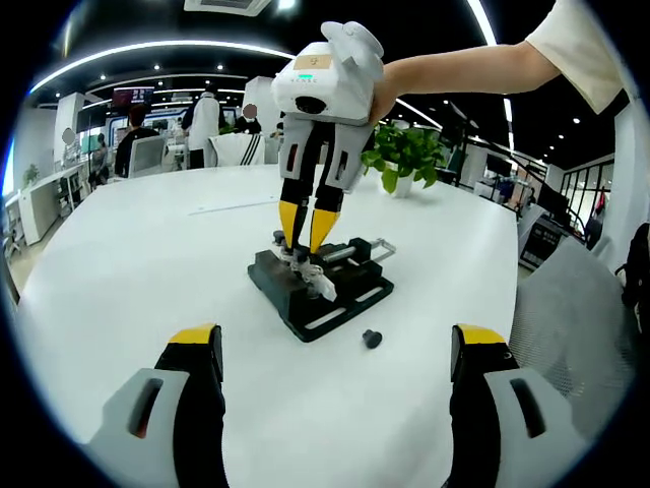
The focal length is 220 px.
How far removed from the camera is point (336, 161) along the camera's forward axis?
18.0 centimetres

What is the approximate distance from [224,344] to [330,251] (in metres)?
0.174

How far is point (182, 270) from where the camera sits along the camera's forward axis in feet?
0.779

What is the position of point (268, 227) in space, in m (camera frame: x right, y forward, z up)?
(-0.122, 0.401, 0.020)

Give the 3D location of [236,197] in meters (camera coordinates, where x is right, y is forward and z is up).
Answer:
(-0.259, 0.535, 0.107)

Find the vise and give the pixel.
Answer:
(336, 297)

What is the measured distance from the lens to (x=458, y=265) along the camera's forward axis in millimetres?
369

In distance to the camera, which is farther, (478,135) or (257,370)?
(478,135)

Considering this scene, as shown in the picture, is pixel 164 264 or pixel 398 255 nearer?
pixel 164 264

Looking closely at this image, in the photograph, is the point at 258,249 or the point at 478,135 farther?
the point at 478,135

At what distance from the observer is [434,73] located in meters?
0.170

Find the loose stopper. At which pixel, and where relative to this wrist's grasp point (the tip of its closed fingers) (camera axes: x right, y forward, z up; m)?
(371,339), offset (0.033, 0.070, -0.037)

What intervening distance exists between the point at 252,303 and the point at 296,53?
3996 mm

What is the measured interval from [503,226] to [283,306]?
1014 millimetres

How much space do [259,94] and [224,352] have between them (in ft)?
16.267

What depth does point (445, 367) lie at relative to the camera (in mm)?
166

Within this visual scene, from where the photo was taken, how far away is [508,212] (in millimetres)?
1152

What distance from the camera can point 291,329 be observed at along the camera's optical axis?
0.635ft

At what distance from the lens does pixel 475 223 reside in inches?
27.10
